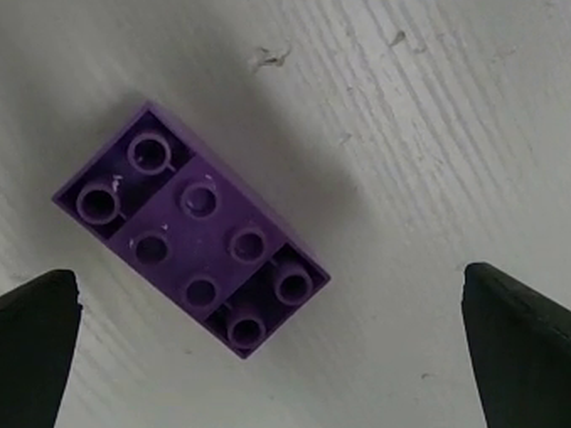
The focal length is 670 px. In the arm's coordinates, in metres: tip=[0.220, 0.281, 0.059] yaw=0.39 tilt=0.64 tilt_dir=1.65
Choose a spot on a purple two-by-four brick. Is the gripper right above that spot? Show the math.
Purple two-by-four brick: pixel (157, 197)
Spot straight below the gripper: (261, 264)
Error right in the image ≈ -0.023 m
Error up in the image ≈ 0.018 m
Image right, in the arm's axes = (cos(yaw), sin(yaw)) = (cos(0.39), sin(0.39)) = (0.925, 0.380)
Image up, in the arm's axes = (-sin(yaw), cos(yaw)) = (-0.380, 0.925)
Move = error right · image right + error up · image up = -0.023 · (0.925, 0.380) + 0.018 · (-0.380, 0.925) = (-0.028, 0.008) m
Target = tip + move = (0.220, 0.281) + (-0.028, 0.008) = (0.192, 0.289) m
Length of the move = √((-0.028)² + 0.008²) = 0.029 m
Lined up (within 0.02 m)? 0.029 ≥ 0.02, so no
